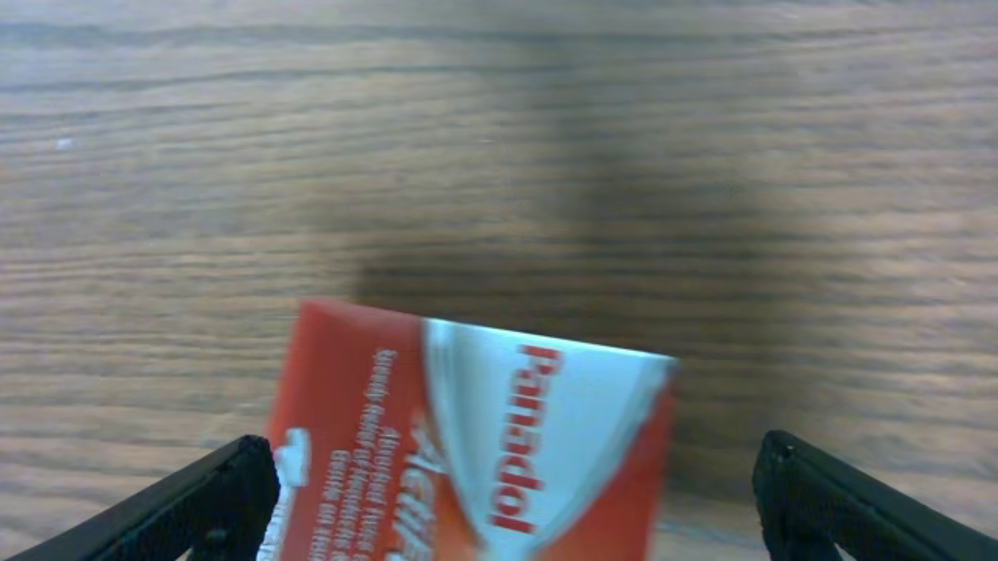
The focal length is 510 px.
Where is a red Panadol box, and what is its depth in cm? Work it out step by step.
Location: (470, 437)
Edge pixels: (270, 427), (663, 462)
Apparent size = √((663 − 270)² + (462 − 427)²) = 395 px
True size ≈ 8.6 cm
Depth = focal length × true size ÷ apparent size = 510 × 8.6 ÷ 395 = 11.1 cm
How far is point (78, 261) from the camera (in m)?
0.172
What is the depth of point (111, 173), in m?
0.178
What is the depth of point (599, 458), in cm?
10.3
